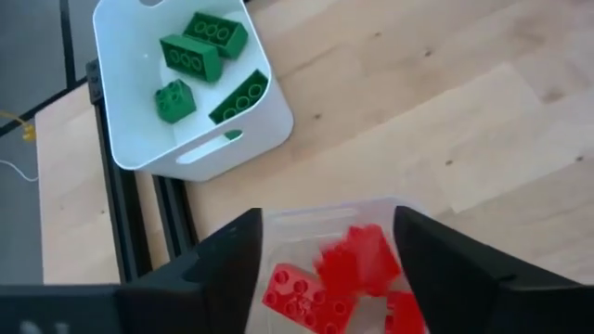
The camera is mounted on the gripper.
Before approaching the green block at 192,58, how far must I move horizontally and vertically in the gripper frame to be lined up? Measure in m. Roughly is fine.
Left: 0.12 m, up: 0.06 m
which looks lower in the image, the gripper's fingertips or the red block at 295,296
The red block at 295,296
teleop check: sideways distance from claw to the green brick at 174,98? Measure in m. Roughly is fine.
Left: 0.14 m
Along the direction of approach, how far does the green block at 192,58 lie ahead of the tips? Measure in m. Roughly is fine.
0.24 m
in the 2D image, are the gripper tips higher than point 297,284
Yes
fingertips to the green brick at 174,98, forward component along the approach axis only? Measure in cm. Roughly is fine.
22 cm
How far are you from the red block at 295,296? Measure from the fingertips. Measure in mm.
144 mm
